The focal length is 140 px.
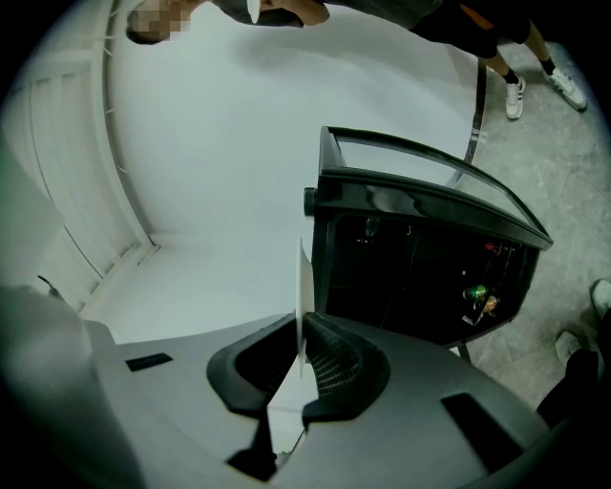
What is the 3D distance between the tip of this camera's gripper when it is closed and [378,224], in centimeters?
21.8

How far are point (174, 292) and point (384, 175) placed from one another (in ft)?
4.331

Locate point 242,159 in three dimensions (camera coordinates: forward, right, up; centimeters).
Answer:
(71.7, -35.6, 47.5)

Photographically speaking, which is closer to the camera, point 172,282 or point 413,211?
point 413,211

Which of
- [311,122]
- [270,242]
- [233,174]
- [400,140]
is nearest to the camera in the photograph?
[400,140]

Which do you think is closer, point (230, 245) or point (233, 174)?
point (233, 174)

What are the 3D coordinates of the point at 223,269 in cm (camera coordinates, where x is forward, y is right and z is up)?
(100.0, -61.1, -20.7)

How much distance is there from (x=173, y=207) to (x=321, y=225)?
4.295ft

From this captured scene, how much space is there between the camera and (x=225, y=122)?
591 mm

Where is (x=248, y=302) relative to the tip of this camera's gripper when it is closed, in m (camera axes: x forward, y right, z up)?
(0.717, -0.339, -0.317)

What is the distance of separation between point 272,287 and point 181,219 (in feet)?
3.078

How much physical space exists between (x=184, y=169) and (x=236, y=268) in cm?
79.3

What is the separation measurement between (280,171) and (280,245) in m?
0.519

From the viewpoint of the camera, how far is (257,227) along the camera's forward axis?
3.213 ft

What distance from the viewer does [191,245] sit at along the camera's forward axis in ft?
3.665

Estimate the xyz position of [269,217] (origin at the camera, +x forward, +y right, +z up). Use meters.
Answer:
(0.928, -0.230, 0.166)

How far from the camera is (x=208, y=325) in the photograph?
0.683 metres

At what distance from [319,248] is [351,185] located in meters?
0.111

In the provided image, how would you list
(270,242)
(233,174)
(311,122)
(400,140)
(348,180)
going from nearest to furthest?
(348,180), (400,140), (311,122), (233,174), (270,242)

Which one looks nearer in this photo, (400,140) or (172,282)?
(400,140)

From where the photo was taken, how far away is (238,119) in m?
0.586

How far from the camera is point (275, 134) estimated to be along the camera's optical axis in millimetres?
640

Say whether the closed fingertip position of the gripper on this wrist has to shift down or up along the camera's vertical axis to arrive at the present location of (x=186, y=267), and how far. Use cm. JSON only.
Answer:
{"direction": "down", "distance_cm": 15.7}

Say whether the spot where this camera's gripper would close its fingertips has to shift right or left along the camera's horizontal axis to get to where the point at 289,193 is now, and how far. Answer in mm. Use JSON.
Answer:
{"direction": "left", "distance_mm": 82}

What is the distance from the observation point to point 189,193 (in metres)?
0.841

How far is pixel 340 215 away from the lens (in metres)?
0.213

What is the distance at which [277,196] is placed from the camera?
0.844m
